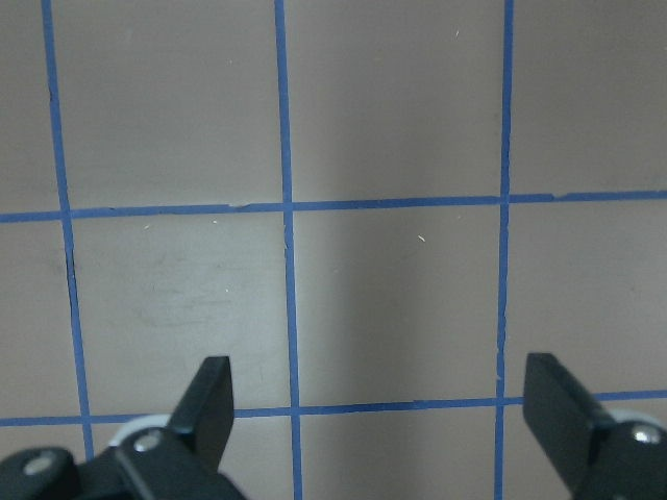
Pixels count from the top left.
distance camera to the spot at x=238, y=213 (cm) = 53.3
the spot at x=317, y=350 range from camera (cm) = 55.7
the spot at x=150, y=360 camera distance (cm) = 55.2
depth reading for the spot at x=420, y=407 (cm) = 57.1
estimated depth of the spot at x=488, y=218 (cm) = 54.3
